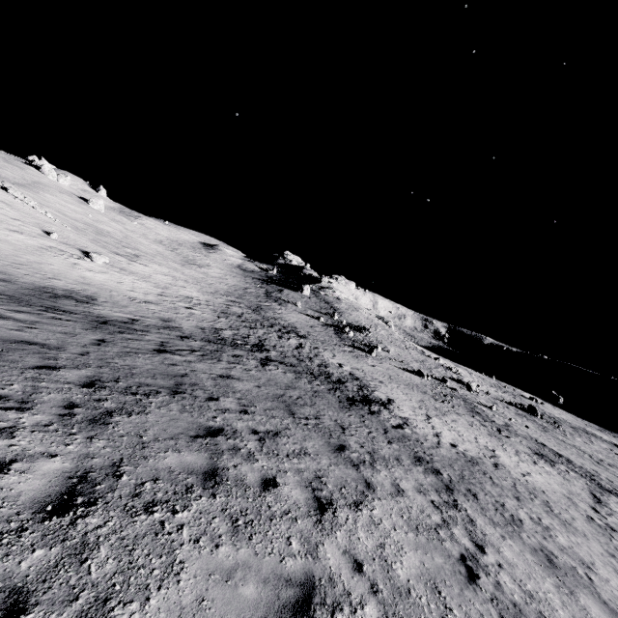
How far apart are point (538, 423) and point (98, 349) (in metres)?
54.2

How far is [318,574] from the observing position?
421 centimetres

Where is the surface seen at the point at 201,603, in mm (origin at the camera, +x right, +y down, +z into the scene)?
(-1107, 3034, 3178)

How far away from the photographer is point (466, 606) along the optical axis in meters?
4.84

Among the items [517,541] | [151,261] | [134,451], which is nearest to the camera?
[134,451]

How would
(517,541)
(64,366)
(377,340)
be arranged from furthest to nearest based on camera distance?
(377,340) > (517,541) > (64,366)

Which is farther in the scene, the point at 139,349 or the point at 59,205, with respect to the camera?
the point at 59,205

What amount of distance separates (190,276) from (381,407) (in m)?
44.5

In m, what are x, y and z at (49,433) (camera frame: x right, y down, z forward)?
(-4.12, 1.97, 4.91)

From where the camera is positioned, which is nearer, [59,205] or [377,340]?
[59,205]

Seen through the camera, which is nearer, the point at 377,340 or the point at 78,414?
the point at 78,414

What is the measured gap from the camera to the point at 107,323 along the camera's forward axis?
14.7 metres

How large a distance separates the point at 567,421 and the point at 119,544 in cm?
8079

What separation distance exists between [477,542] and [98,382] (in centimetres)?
978

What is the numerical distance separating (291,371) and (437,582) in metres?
14.9

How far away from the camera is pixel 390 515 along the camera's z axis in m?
6.68

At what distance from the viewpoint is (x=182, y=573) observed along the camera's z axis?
11.3 ft

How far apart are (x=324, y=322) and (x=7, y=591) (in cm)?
6013

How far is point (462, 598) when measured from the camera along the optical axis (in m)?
5.00

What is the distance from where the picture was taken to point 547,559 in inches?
311

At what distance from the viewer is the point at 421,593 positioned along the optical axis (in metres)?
4.71

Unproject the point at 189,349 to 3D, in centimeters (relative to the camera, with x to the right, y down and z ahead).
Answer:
(-599, 201, 1552)

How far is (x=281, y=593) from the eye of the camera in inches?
145
